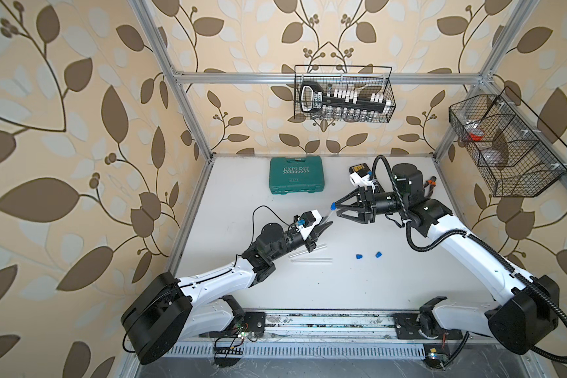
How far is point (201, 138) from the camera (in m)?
1.166
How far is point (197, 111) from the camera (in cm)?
107.4
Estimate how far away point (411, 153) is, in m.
1.265
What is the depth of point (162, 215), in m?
0.901
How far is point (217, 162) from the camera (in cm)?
122.6
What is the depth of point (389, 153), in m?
1.259
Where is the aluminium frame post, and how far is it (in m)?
(186, 100), 1.020 m
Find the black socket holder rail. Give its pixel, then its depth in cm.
(312, 99), 86.3 cm
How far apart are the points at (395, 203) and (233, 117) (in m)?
0.810
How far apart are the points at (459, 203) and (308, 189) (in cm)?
69.5
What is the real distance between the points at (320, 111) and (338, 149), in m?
0.373
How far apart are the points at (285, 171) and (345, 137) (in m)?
0.345
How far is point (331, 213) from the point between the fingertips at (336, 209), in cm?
1.8
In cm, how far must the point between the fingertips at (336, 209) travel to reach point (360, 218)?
7.2
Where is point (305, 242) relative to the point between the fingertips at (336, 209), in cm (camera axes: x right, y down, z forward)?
-8.5, 9.3, 1.7
